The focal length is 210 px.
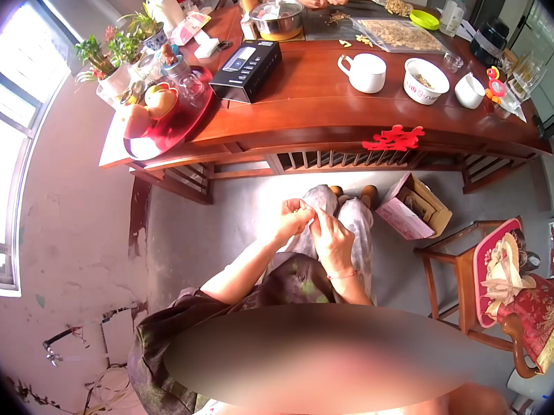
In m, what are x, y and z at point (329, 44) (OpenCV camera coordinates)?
(0.145, -0.464, 0.458)

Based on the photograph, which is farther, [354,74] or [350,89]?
[350,89]

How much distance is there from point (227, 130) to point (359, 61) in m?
0.330

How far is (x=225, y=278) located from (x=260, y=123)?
0.325 metres

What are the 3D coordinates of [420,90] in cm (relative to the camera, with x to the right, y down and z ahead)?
(31.5, -25.9, 33.5)

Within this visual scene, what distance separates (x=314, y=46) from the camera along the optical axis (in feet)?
1.522

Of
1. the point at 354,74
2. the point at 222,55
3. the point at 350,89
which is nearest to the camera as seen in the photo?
the point at 354,74

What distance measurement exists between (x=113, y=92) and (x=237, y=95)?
0.473 metres

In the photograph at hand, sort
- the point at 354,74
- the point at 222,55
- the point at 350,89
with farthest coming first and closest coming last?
the point at 222,55 > the point at 350,89 > the point at 354,74

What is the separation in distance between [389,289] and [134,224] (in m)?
1.522

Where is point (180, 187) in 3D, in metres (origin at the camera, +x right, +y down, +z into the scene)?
(-0.434, -0.088, 0.888)

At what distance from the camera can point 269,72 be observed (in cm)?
44.8

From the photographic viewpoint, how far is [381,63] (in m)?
0.336

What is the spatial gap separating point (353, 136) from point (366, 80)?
1.124ft

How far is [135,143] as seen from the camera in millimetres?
574

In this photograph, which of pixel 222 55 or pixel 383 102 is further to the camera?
pixel 222 55

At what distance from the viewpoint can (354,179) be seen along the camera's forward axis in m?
1.072

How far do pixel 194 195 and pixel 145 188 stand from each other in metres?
0.519

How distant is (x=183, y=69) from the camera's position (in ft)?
1.521

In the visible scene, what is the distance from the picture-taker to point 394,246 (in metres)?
0.975

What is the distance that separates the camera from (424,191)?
2.690ft

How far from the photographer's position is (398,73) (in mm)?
394
